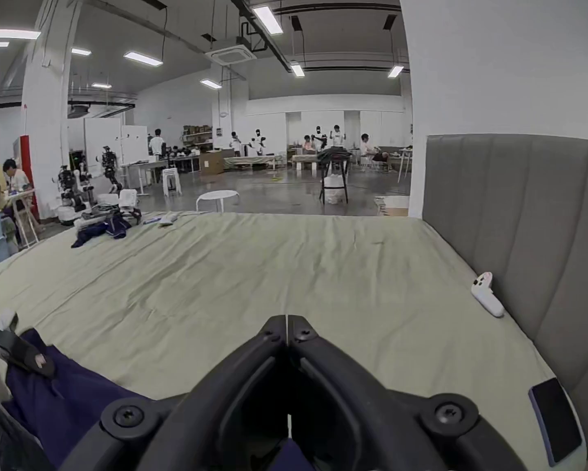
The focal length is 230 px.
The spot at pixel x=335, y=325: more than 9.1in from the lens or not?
Yes.
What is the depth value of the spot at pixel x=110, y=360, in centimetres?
Roughly 29.9cm from the viewpoint.
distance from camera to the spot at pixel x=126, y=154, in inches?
Estimated at 177.1in.
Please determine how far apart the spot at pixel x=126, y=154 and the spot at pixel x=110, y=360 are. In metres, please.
Approximately 6.056m.
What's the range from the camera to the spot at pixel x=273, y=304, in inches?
Maybe 19.4in.
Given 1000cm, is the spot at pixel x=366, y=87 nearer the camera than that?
Yes.
